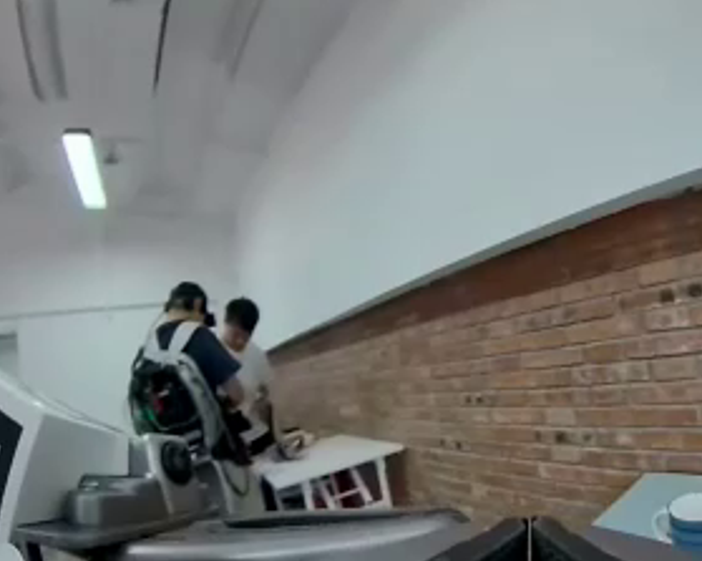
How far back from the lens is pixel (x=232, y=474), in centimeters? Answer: It's about 146.6 centimeters away.
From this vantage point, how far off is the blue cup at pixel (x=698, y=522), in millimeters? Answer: Its depth is about 227 millimeters.
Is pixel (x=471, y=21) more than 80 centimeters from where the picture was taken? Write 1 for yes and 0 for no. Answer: 1
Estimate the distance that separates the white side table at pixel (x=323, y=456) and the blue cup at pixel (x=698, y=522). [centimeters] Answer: About 174.1 centimeters, straight-line.
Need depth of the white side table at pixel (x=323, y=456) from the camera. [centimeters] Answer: It's 179.4 centimeters away.
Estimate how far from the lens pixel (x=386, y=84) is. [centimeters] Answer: 157.4 centimeters or so.
